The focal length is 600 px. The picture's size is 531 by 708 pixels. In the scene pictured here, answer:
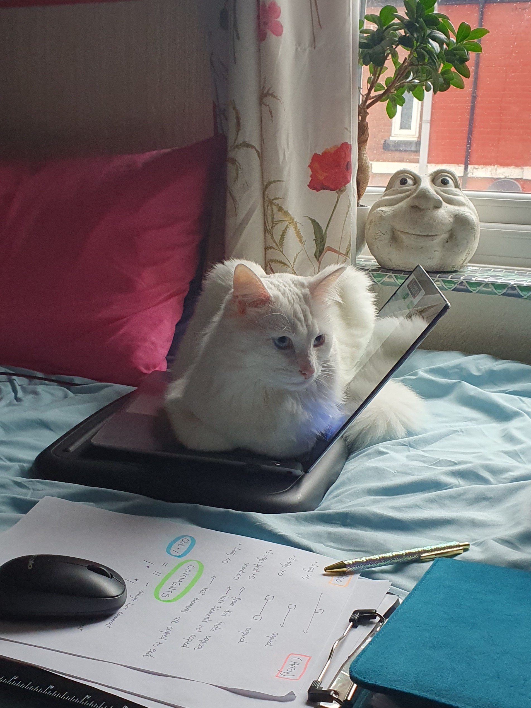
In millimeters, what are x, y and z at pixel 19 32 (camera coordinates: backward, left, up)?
(-1504, 616, 803)

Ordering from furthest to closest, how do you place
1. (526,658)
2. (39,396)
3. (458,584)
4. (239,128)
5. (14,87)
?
(14,87), (239,128), (39,396), (458,584), (526,658)

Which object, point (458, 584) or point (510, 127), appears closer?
point (458, 584)

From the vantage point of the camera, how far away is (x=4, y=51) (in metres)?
1.53

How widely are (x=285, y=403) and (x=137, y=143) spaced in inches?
39.0

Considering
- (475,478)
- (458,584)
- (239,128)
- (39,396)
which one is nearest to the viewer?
(458,584)

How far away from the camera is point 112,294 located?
114cm

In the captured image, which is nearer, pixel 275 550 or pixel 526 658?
pixel 526 658

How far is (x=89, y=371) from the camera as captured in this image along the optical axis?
3.69 feet

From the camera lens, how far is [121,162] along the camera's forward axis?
124 centimetres

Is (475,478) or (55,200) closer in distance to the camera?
(475,478)

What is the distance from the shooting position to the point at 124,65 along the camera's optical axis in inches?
57.3

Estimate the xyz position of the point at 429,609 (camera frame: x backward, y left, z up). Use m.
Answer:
(-0.51, -0.14, -0.22)

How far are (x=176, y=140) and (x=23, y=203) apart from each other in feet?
1.43

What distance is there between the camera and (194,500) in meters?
0.74

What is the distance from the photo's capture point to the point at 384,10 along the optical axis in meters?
1.33

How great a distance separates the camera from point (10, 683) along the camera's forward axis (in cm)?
46

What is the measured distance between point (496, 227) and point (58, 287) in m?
1.09

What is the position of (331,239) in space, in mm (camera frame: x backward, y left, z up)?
(-1281, -140, 243)

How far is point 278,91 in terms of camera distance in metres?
1.20

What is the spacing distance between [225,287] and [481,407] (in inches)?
18.8

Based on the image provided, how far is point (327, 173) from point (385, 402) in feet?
1.79

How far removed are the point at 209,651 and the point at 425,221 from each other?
1.06 metres
